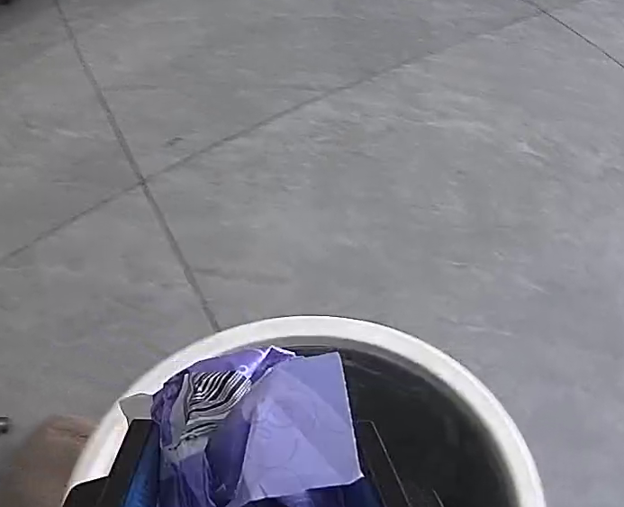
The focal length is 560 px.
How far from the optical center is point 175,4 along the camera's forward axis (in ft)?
3.48

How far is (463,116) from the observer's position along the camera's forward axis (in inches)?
30.12

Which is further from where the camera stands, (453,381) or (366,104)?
(366,104)

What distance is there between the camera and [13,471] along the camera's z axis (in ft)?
1.71

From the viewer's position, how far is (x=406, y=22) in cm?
92.2

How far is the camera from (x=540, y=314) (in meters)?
0.58

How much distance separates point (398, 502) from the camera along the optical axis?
84mm

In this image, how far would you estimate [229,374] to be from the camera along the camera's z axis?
4.25 inches

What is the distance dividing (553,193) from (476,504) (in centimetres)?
51.2

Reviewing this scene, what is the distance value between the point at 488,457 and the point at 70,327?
21.00 inches

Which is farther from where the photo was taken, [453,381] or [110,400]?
[110,400]

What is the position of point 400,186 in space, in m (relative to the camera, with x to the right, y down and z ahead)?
(0.113, -0.085, 0.700)

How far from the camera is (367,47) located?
88.4cm

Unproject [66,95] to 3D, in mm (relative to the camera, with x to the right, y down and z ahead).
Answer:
(-443, -300, 920)

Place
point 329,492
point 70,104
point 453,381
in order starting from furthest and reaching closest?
point 70,104, point 453,381, point 329,492

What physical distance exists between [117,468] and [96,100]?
924mm

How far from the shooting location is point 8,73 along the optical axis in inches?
39.95

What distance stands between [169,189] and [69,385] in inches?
11.82

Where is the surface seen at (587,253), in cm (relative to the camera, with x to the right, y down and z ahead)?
(33.7, -0.5, 61.7)

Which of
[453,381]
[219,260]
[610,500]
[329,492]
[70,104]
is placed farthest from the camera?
[70,104]

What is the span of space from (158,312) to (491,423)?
456 mm

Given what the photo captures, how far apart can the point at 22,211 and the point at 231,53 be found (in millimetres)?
441

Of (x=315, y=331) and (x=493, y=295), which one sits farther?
(x=493, y=295)
